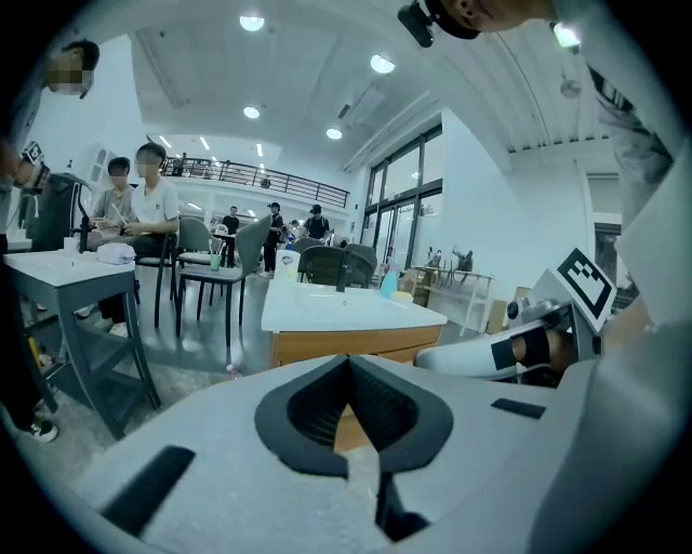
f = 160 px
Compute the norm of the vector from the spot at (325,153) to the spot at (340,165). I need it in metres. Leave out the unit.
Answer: 0.71
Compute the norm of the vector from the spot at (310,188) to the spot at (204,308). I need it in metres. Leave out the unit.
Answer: 5.68
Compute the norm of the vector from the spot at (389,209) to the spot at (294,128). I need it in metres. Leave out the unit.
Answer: 4.58
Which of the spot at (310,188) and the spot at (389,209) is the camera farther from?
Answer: spot at (310,188)
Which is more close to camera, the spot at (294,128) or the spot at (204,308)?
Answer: spot at (204,308)
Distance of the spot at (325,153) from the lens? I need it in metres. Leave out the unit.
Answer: 5.42
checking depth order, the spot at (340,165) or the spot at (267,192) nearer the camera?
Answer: spot at (267,192)
